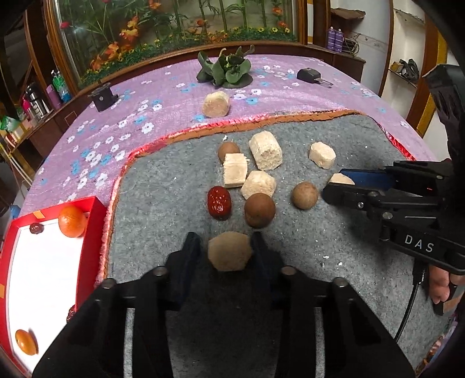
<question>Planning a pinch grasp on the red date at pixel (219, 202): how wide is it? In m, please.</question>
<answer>0.019 m</answer>
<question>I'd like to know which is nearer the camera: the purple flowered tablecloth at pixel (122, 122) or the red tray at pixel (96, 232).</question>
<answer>The red tray</answer>
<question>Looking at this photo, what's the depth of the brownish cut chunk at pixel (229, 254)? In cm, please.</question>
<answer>10.6 cm</answer>
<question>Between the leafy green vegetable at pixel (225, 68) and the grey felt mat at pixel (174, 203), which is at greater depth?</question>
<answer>The leafy green vegetable</answer>
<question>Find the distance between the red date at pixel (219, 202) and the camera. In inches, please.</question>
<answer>5.3 in</answer>
